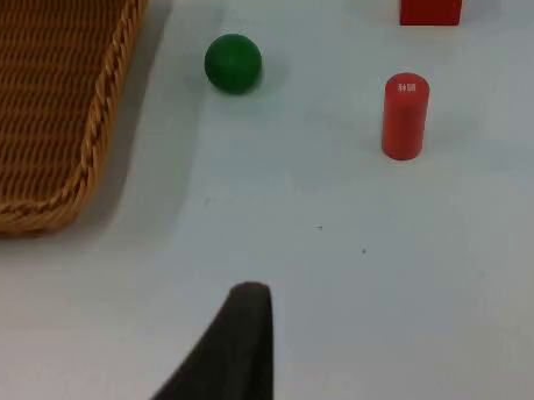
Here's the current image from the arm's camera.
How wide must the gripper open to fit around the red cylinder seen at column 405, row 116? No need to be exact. Maybe 3 cm.
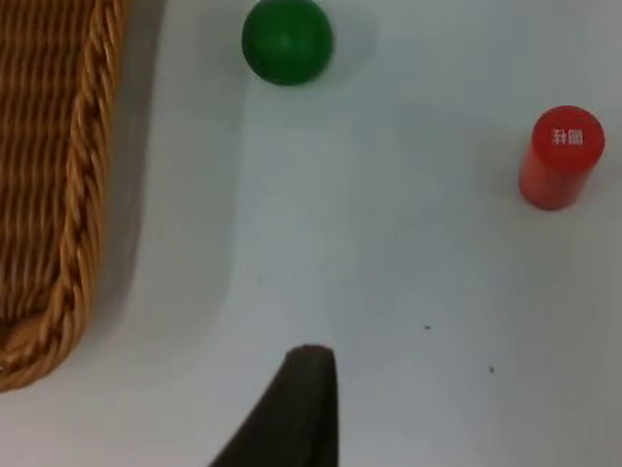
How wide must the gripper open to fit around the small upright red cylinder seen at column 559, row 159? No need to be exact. Maybe 3 cm.
